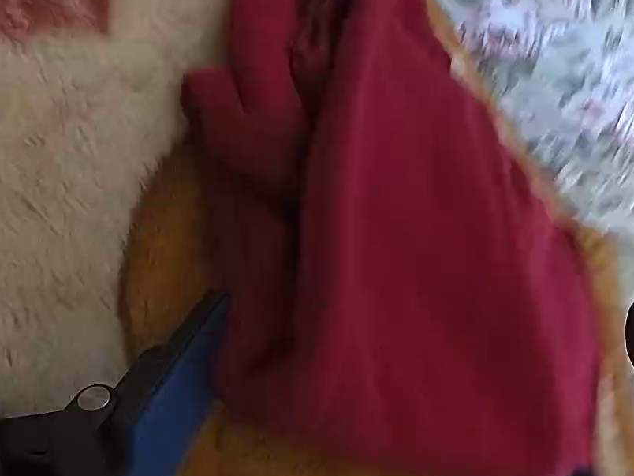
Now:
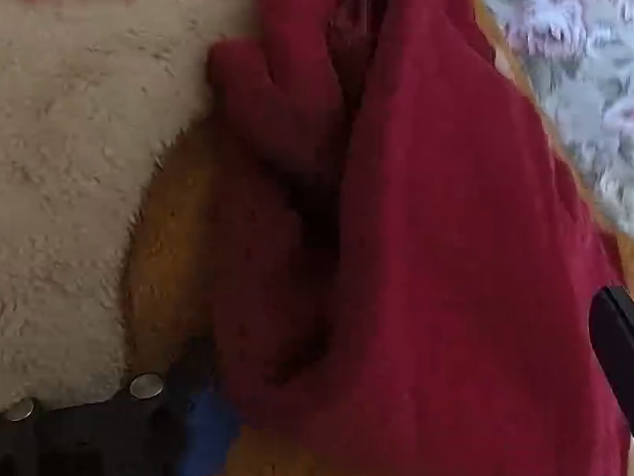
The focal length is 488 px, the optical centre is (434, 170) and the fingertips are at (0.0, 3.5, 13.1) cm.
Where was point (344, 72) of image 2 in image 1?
[305, 92]
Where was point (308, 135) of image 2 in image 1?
[276, 152]
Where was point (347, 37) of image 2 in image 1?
[307, 59]
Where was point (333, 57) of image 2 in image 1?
[296, 78]
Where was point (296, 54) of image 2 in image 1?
[262, 77]
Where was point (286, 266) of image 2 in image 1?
[268, 272]
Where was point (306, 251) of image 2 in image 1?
[279, 259]
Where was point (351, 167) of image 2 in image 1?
[314, 181]
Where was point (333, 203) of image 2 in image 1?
[297, 211]
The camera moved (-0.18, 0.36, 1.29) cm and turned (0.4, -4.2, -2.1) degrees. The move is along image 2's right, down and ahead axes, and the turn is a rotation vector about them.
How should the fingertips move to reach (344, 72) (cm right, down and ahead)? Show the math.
Same point in image 1: (305, 92)
Lens distortion: small
With the camera's turn undone = (305, 92) rotated by (-0.4, 4.2, 2.1) degrees = (346, 93)
Shift in y = 93 - 72 = 21 px
Pixels from centre = 93 - 170 = -77 px
Depth = (focal length * move down - pixels from centre * move ahead) / shift = (488 * 0.36 - (-77) * 1.29) / 21 = (175.68 - (-99.33)) / 21 = 275.01 / 21 = 13.1 cm
Right of the camera = (x - centre x) * depth / focal length = (344 - 434) * 13.1 / 488 = -2.4 cm
Down from the camera = (y - centre y) * depth / focal length = (72 - 170) * 13.1 / 488 = -2.6 cm
Offset = (right, down, depth) - fingertips = (-2.4, -2.6, 13.1) - (0.0, 3.5, 13.1) = (-2.4, -6.1, 0.0) cm
Would closing now pinch that exact spot? no
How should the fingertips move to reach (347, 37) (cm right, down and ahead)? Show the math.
Same point in image 1: (307, 59)
Lens distortion: small
With the camera's turn undone = (307, 59) rotated by (-0.4, 4.2, 2.1) degrees = (349, 60)
Shift in y = 60 - 37 = 23 px
Pixels from centre = 60 - 170 = -110 px
Depth = (focal length * move down - pixels from centre * move ahead) / shift = (488 * 0.36 - (-110) * 1.29) / 23 = (175.68 - (-141.9)) / 23 = 317.58 / 23 = 13.8 cm
Right of the camera: about -2.6 cm
Down from the camera: about -3.9 cm
Offset = (right, down, depth) - fingertips = (-2.6, -3.9, 13.8) - (0.0, 3.5, 13.1) = (-2.6, -7.4, 0.7) cm
Would closing now pinch that exact spot? no
